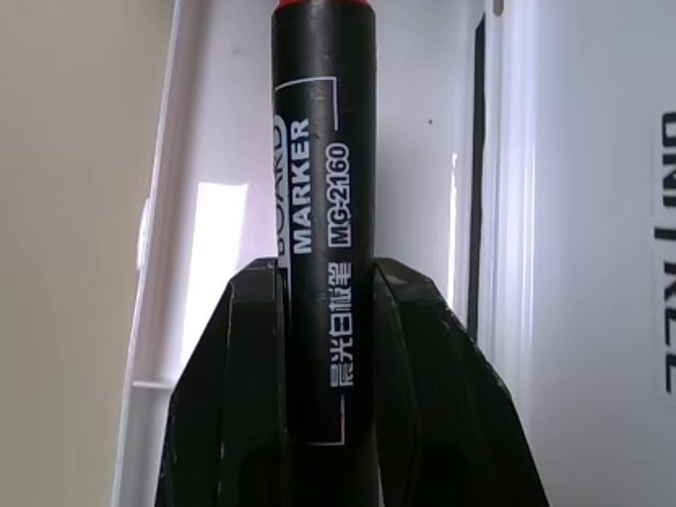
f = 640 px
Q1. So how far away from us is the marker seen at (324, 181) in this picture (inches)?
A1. Maybe 4.3 inches.

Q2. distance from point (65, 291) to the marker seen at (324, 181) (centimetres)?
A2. Straight line: 9.5 centimetres.

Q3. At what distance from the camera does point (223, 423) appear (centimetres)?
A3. Close to 8.2 centimetres.

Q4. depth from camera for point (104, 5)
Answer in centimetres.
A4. The depth is 18.1 centimetres.

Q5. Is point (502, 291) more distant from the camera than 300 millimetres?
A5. no

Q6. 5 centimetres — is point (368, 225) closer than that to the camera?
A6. no

